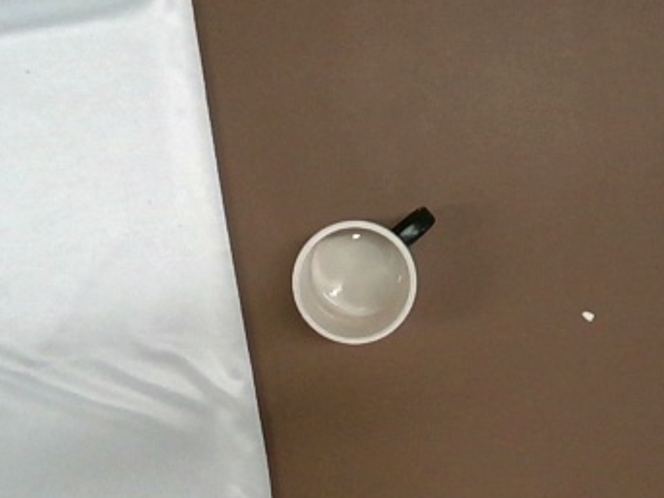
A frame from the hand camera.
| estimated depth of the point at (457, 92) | 63 cm |
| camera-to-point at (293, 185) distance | 66 cm |
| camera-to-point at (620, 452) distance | 65 cm |
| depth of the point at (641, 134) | 62 cm |
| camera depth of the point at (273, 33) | 64 cm |
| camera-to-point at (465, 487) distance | 67 cm |
